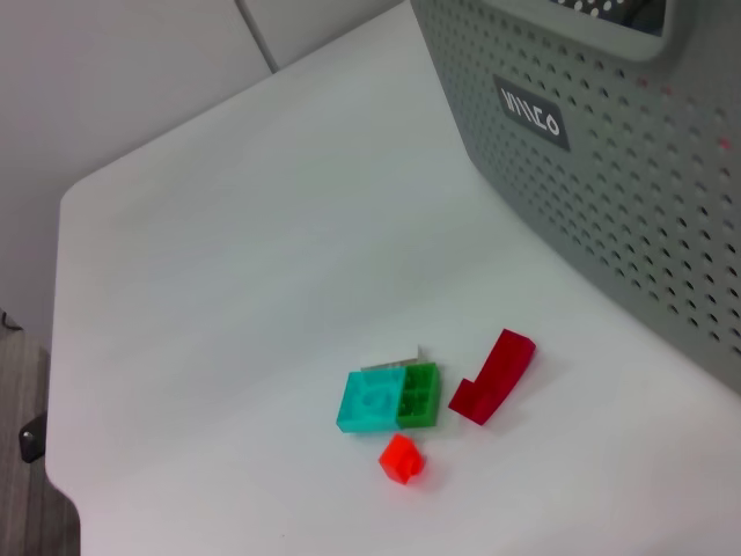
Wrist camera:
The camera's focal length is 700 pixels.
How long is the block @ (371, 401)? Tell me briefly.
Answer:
Best guess, 5.0 centimetres.
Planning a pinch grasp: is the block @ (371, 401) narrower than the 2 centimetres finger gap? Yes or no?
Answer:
No
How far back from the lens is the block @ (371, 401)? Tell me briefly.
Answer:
It's 34.0 centimetres away.
